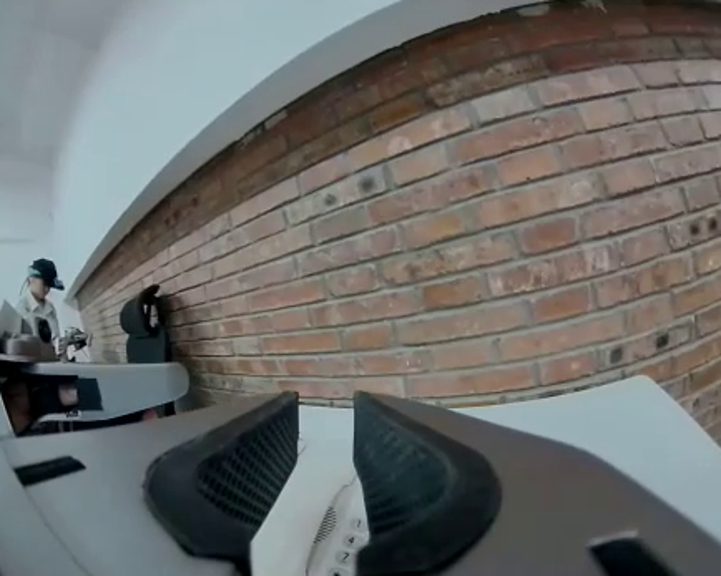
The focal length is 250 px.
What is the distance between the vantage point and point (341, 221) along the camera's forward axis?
1.661 feet

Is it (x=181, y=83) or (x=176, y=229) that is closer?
(x=181, y=83)

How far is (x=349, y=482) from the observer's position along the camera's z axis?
0.341 metres

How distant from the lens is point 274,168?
21.29 inches

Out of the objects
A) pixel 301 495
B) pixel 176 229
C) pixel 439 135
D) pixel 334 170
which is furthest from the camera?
pixel 176 229

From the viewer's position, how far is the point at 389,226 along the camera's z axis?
1.558ft

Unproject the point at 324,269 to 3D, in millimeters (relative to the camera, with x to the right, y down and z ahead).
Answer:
(-77, -39, 537)

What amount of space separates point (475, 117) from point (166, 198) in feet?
3.219

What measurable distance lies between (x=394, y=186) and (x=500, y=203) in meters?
0.194

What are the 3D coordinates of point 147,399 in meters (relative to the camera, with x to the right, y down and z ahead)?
(-0.109, 0.061, 0.098)

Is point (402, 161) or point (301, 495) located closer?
point (301, 495)

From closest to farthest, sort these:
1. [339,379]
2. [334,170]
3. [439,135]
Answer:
[439,135] → [334,170] → [339,379]

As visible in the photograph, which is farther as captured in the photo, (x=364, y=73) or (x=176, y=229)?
(x=176, y=229)

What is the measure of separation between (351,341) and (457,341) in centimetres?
21.7

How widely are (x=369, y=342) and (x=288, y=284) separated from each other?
0.761 ft

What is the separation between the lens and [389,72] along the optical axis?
41.2 cm

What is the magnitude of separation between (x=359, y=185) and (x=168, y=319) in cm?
89.5

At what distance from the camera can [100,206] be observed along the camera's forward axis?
0.692 meters

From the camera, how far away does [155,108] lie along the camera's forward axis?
472mm

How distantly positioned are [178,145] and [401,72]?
1.766ft

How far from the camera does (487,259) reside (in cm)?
42.5

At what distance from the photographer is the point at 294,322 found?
58.7cm

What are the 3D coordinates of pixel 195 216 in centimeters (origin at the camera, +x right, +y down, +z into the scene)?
(-52.2, -22.5, 67.2)
